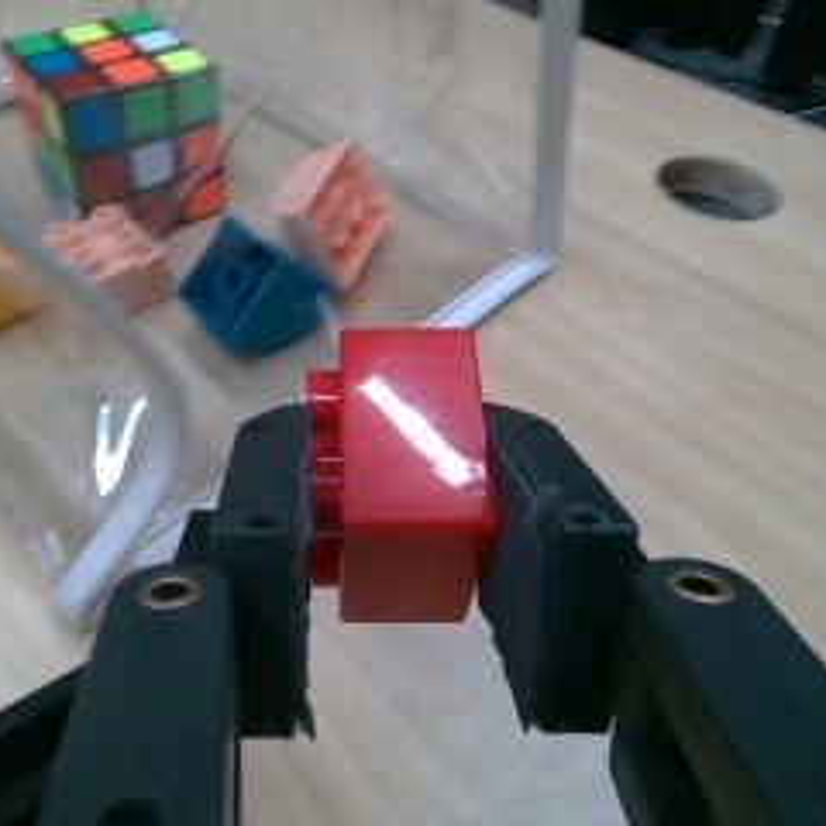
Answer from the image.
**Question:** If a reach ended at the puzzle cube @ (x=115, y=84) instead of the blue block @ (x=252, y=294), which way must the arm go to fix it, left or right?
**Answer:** Right.

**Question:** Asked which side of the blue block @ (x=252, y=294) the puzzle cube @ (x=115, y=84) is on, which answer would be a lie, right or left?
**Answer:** Right.

